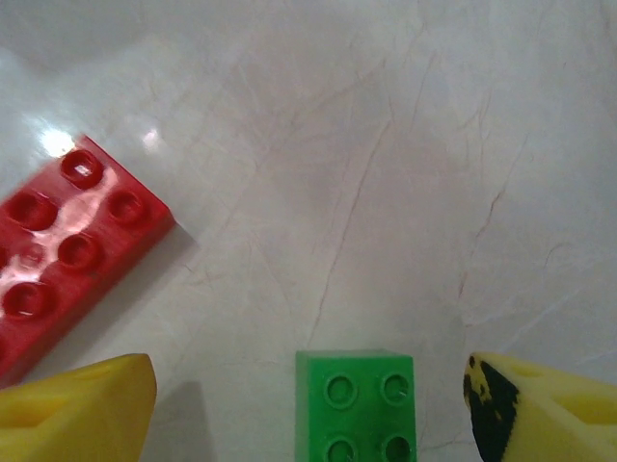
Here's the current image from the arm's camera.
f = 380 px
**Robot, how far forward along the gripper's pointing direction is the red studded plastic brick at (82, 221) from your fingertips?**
21 mm

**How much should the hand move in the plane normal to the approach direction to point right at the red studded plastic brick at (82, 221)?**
left 59 mm; up 32 mm

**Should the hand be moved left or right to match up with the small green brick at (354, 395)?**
right

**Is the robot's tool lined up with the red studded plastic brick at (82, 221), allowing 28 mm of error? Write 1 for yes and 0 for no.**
0

